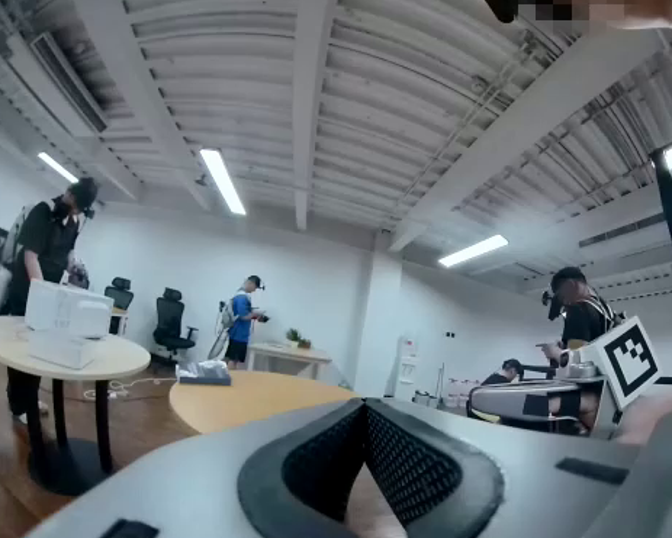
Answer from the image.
In this image, the depth of the spot at (318, 208) is roughly 3.7 m.
Looking through the camera, the spot at (466, 286) is about 4.0 m away.
Measured from the camera, the closer of the spot at (296, 225) and the spot at (353, 177) is the spot at (353, 177).
The spot at (465, 367) sits 3.6 m from the camera.
The image puts the spot at (431, 374) at a depth of 3.5 m.
